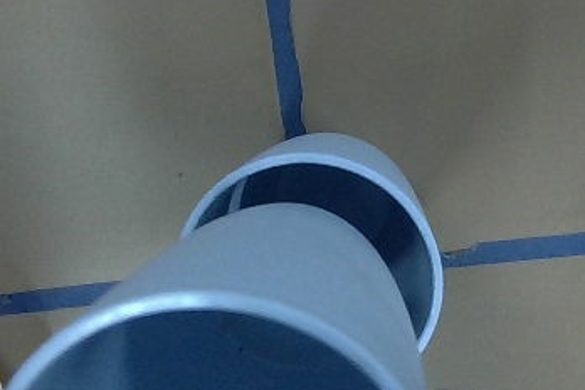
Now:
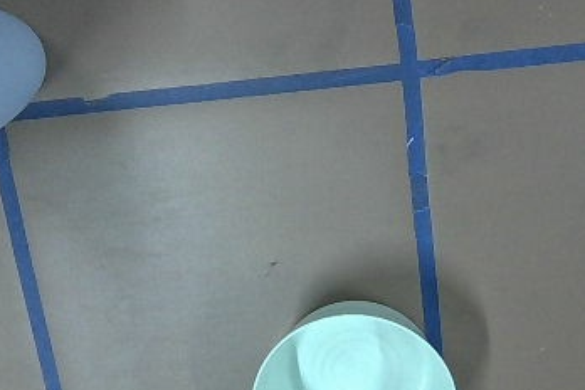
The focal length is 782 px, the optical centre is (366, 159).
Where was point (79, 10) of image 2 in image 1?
[445, 134]
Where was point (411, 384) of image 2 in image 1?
out of view
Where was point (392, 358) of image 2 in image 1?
out of view
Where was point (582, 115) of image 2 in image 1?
out of view
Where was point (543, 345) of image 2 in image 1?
out of view
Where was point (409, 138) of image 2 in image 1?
out of view
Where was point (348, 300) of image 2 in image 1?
out of view
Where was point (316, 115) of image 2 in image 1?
out of view
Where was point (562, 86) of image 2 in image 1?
out of view
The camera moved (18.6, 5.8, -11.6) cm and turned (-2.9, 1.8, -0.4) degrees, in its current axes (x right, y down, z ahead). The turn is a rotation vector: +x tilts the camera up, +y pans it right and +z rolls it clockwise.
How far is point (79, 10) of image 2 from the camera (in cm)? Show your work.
In image 1: (445, 134)
Lens distortion: small
With the camera's turn undone = (445, 134) rotated by (2.9, -1.8, 0.4) degrees = (421, 95)
Disparity in x = 421 − 79 = 342 px
Pixels from centre = 421 − 366 = 55 px
Depth = (focal length × move right − pixels from centre × move ahead) ÷ disparity = (782 × 18.6 − 55 × (-11.6)) ÷ 342 = (14545.2 − (-638)) ÷ 342 = 15183.2 ÷ 342 = 44.4 cm
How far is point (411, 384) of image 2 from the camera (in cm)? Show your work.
In image 1: out of view, so can't triangulate
Depth ≈ 49.4 cm
